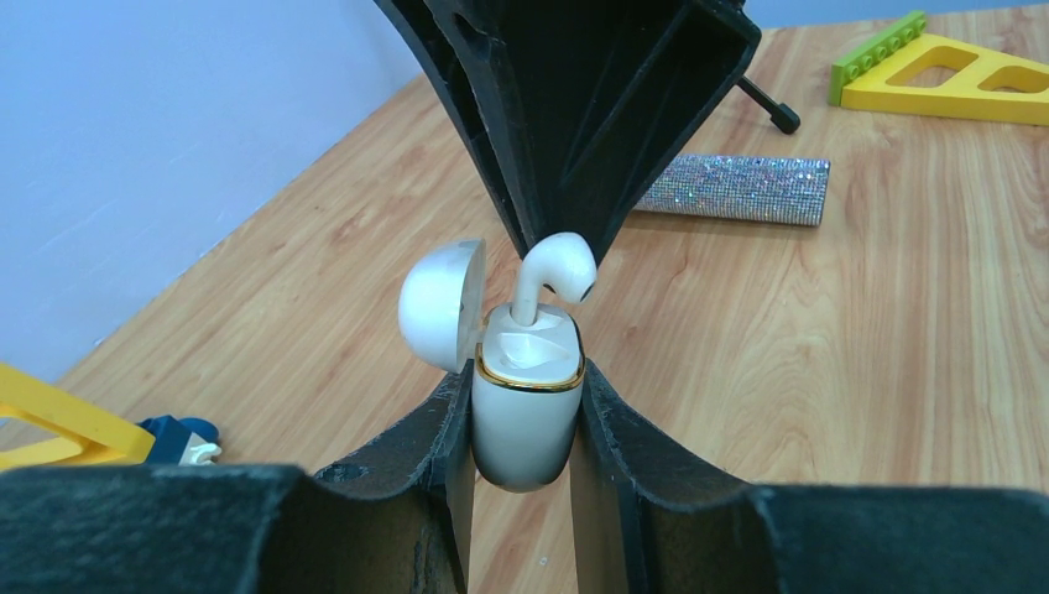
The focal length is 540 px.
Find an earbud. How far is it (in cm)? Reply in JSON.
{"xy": [558, 265], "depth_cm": 12.5}
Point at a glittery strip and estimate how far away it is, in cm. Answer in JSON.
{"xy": [749, 188], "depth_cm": 32.3}
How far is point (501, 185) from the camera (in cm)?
15.0
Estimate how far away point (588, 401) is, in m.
0.110
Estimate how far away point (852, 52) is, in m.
0.401
